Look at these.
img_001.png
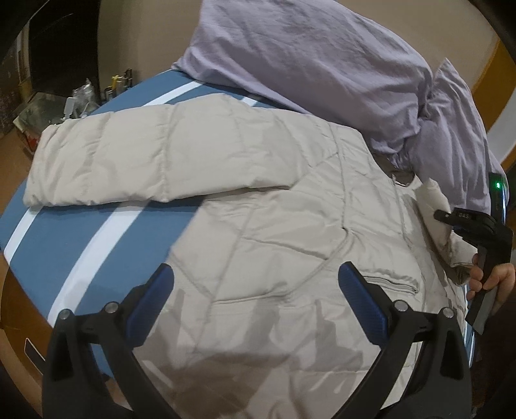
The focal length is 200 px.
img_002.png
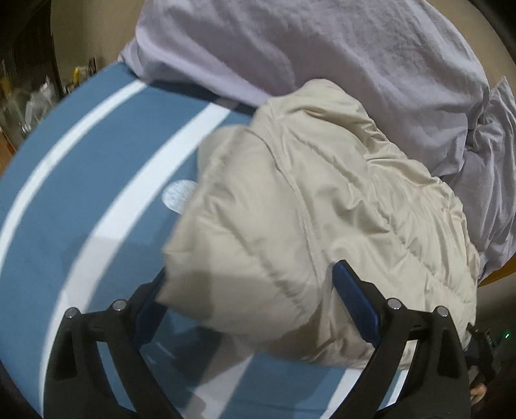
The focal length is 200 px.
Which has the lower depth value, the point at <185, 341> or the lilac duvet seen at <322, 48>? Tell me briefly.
That would be the point at <185, 341>.

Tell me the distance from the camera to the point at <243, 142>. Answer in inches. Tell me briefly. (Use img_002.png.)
It's roughly 5.2 in from the lens.

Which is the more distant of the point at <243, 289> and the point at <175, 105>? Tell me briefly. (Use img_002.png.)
the point at <175, 105>

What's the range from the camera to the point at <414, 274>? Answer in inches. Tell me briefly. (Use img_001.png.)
Roughly 7.1 in from the viewpoint.

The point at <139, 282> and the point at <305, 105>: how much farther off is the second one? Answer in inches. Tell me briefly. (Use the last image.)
That's about 1.0 in.

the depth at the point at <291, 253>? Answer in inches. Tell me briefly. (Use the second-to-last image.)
It's 6.8 in away.

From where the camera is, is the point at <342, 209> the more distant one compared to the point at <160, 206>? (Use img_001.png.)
Yes.

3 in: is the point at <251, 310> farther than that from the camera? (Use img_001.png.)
Yes.

